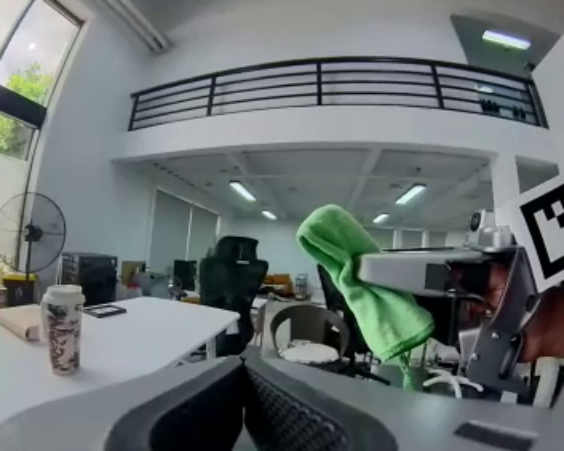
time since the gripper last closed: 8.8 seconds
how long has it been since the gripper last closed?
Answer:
8.8 seconds
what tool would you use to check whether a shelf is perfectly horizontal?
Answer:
a spirit level
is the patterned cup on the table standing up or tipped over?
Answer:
standing upright
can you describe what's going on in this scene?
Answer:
It's a bright, high-ceilinged workspace with a balcony running along the upper level. There are white tables, office chairs and a standing fan, and a green cloth hangs from a piece of equipment on the right. Black gripper fingers show at the bottom of the view.
the depth at the cloth at pixel <358, 290> (centimetres)? Digits only.
Answer:
20
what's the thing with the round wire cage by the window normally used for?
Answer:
blowing air to cool people
